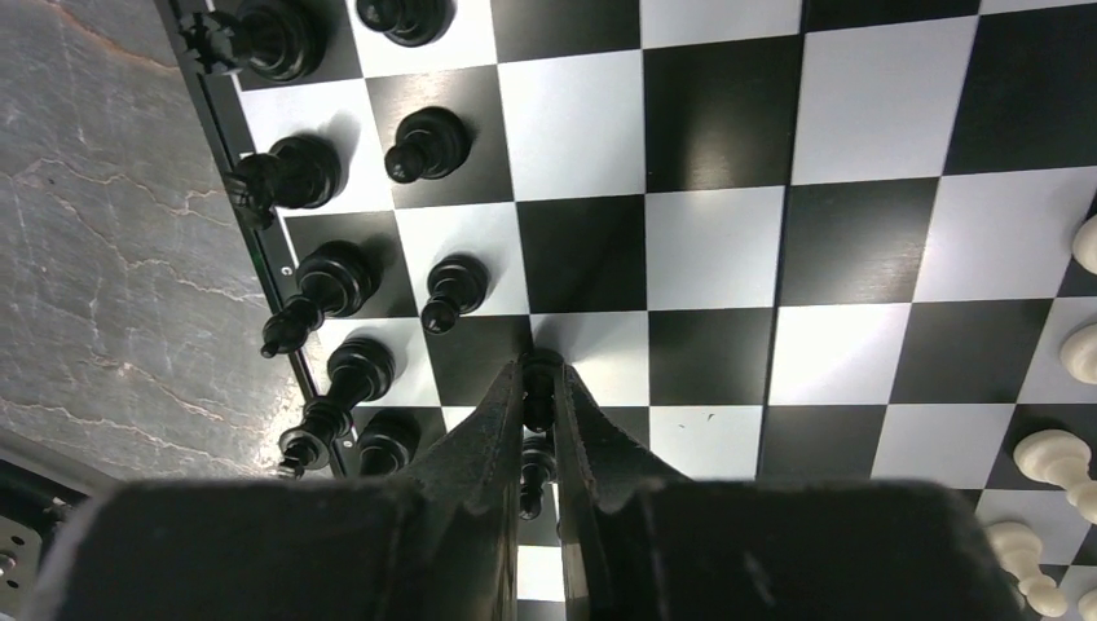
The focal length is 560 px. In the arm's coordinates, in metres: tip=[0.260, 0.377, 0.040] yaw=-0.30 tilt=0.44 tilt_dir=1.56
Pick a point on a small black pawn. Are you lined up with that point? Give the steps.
Small black pawn: pixel (428, 154)
Spot straight below the gripper: (543, 356)
Error right in the picture ≈ -0.023 m
Error up in the picture ≈ 0.059 m
Picture right, in the arm's axes = (cos(yaw), sin(yaw)) = (cos(-0.30), sin(-0.30)) = (0.955, -0.296)
Picture up, in the arm's axes = (-sin(yaw), cos(yaw)) = (0.296, 0.955)
Move = error right * picture right + error up * picture up = -0.023 * (0.955, -0.296) + 0.059 * (0.296, 0.955) = (-0.005, 0.063) m
New position = tip + move = (0.260, 0.377) + (-0.005, 0.063) = (0.255, 0.440) m
Distance to move = sqrt((-0.005)^2 + 0.063^2) = 0.063 m
Lined up (within 0.02 m)? 0.063 >= 0.02, so no
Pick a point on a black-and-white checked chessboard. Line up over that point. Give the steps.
Black-and-white checked chessboard: pixel (767, 197)
Spot straight below the gripper: (543, 356)
Error right in the picture ≈ 0.053 m
Error up in the picture ≈ 0.048 m
Picture right, in the arm's axes = (cos(yaw), sin(yaw)) = (cos(-0.30), sin(-0.30)) = (0.955, -0.296)
Picture up, in the arm's axes = (-sin(yaw), cos(yaw)) = (0.296, 0.955)
Move = error right * picture right + error up * picture up = 0.053 * (0.955, -0.296) + 0.048 * (0.296, 0.955) = (0.065, 0.030) m
New position = tip + move = (0.260, 0.377) + (0.065, 0.030) = (0.325, 0.407) m
Distance to move = sqrt(0.065^2 + 0.030^2) = 0.072 m
Lined up to begin with (within 0.02 m)? 0.072 >= 0.02, so no
